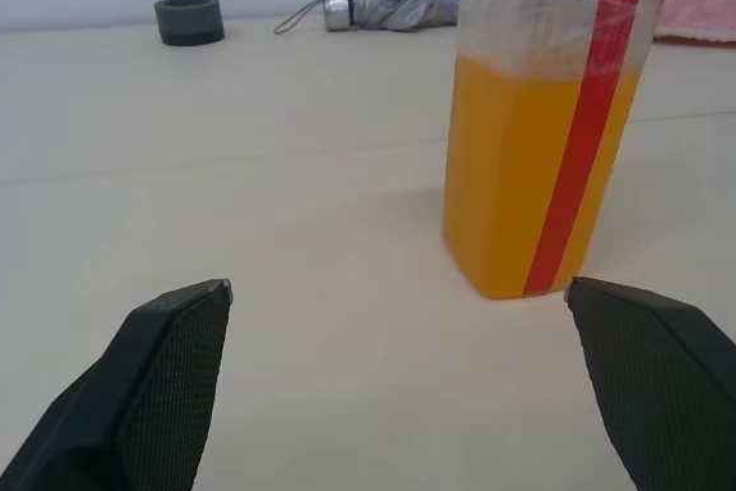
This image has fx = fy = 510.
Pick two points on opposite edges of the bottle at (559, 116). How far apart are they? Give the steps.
Actual span ≈ 5.7 cm
Edges: (452, 108), (624, 122)
Apparent span = √((624 − 452)² + (122 − 108)²) = 173 px
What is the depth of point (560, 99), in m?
0.15
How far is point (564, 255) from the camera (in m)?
0.18
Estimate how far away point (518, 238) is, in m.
0.17
